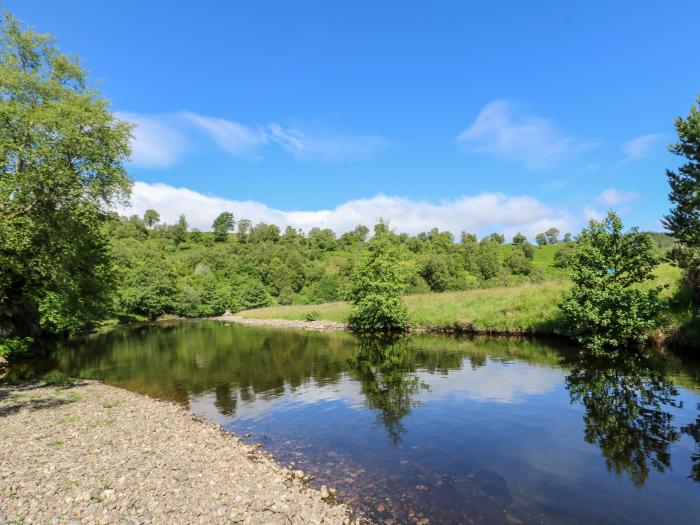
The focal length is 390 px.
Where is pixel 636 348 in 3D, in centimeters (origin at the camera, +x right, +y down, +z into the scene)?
(2271, 682, 3062)

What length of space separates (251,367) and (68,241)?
1694 centimetres

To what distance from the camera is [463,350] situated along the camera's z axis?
122 ft

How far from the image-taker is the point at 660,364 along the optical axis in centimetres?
2598

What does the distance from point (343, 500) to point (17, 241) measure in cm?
2372

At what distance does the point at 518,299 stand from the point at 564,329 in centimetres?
1165

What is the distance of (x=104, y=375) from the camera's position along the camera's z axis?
32.4 meters

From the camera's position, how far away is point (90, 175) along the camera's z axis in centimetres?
2512

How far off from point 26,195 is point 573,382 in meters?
34.2

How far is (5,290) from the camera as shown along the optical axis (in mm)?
32531

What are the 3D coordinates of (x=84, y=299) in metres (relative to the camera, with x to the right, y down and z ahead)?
(-25.21, 3.51, 36.69)

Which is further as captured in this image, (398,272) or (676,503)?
(398,272)

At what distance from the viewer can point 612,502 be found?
10.8 m

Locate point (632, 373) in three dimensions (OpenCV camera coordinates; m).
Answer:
(17.78, 6.98, 24.31)

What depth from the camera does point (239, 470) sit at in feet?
41.3

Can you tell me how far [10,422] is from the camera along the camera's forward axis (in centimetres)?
1688

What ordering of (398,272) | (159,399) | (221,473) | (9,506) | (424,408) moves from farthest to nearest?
(398,272) → (159,399) → (424,408) → (221,473) → (9,506)

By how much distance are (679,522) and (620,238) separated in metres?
24.5

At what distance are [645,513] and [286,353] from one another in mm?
34110

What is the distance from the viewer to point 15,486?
401 inches

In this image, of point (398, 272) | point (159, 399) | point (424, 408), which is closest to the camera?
point (424, 408)

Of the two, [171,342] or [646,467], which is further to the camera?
[171,342]
